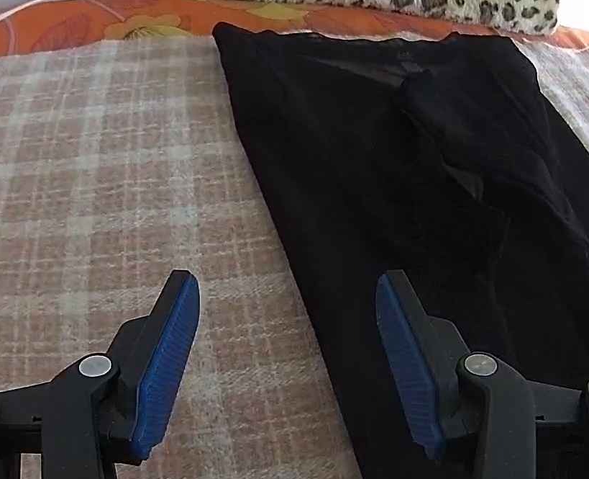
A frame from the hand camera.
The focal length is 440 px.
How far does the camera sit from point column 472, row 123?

Approx. 24.4 centimeters.

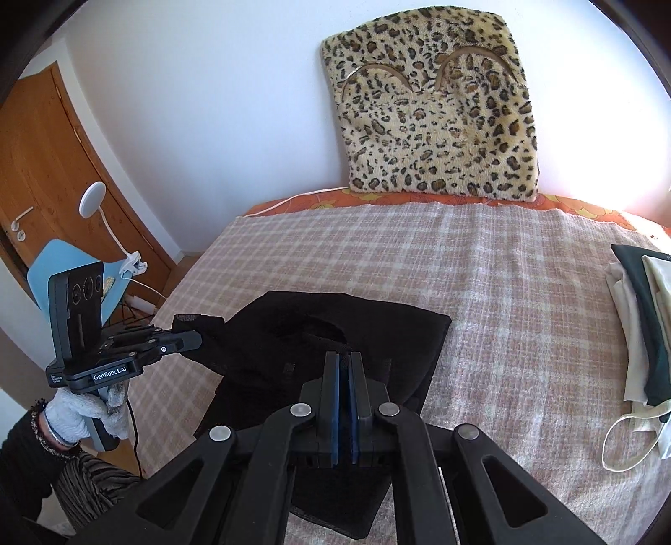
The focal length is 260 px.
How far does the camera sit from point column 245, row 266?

Approx. 46.4 centimeters.

